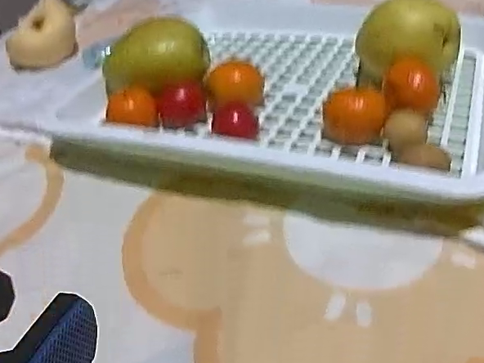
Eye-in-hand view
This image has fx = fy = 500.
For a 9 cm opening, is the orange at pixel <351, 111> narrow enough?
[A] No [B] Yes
B
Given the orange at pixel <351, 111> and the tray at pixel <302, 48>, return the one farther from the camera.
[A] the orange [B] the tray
B
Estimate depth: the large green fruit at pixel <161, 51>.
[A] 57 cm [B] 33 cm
B
